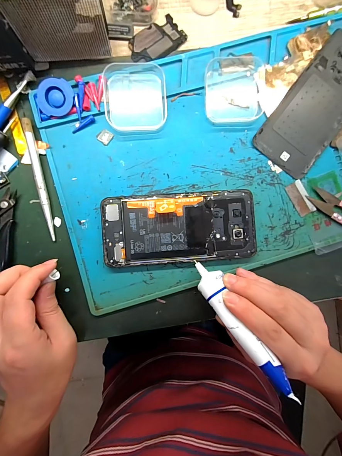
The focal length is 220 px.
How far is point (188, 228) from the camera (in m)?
0.230
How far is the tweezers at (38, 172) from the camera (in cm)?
23.1
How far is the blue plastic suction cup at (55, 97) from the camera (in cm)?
22.9
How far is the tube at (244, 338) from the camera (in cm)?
19.6
